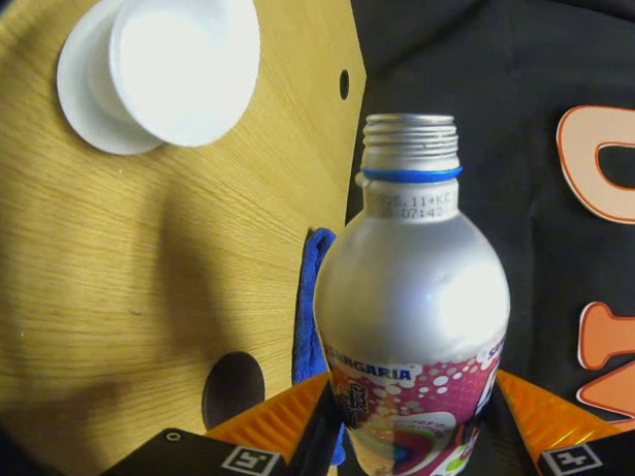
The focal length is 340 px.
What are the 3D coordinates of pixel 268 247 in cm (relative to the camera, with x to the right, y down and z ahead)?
(-4.6, 1.0, 31.0)

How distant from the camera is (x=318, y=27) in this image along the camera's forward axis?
370 millimetres

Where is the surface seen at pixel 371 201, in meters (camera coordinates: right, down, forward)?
(0.014, -0.011, 0.089)

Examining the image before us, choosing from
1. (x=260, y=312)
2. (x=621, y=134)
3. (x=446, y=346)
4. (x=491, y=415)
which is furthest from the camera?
(x=621, y=134)

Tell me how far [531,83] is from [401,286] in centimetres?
56.6

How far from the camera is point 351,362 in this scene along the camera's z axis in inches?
3.50

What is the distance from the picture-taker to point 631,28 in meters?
0.333

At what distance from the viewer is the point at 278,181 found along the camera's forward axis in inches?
12.76

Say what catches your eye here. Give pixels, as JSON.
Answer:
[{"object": "water bottle", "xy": [411, 292]}, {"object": "teacup", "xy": [183, 54]}]

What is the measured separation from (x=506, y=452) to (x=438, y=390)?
0.038 metres

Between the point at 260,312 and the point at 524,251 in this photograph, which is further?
the point at 524,251

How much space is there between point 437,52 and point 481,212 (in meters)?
0.340

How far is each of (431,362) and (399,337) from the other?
0.040 ft

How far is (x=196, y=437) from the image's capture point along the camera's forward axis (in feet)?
0.267

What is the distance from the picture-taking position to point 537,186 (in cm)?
41.7

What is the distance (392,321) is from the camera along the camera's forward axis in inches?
3.10

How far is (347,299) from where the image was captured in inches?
3.41

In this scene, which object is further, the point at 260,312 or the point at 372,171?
the point at 260,312
